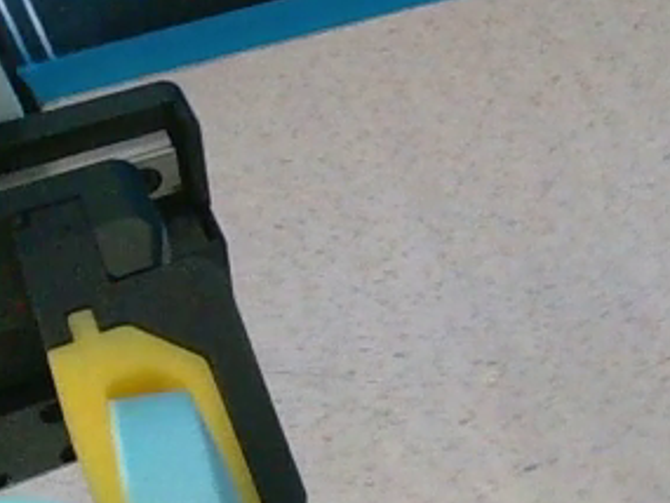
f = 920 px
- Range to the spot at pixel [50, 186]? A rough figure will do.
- 13 centimeters
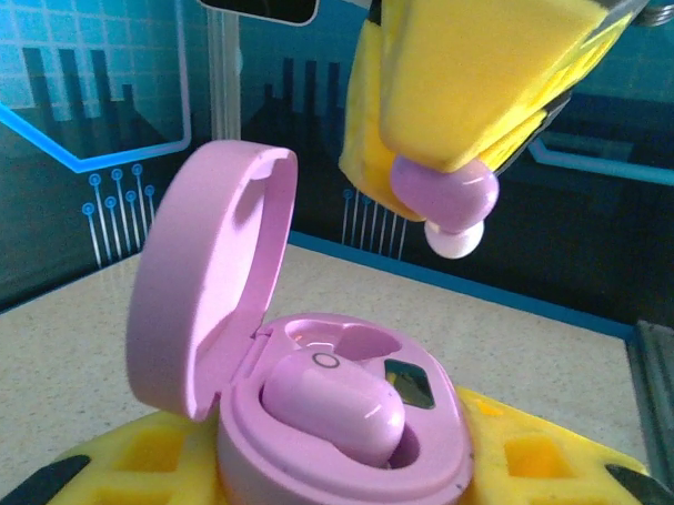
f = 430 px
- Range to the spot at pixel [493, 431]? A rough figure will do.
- 7 centimeters
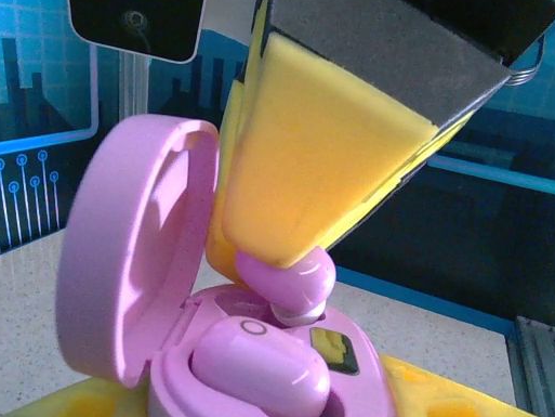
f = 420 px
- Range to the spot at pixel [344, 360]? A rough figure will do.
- 7 centimeters
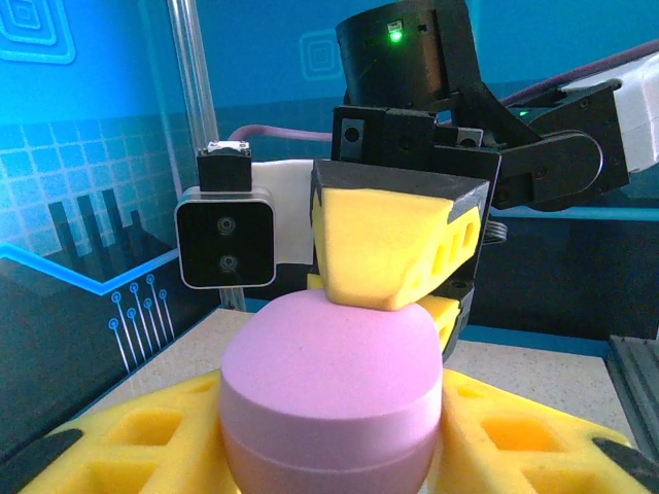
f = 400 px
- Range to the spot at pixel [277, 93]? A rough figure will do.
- 72 centimeters
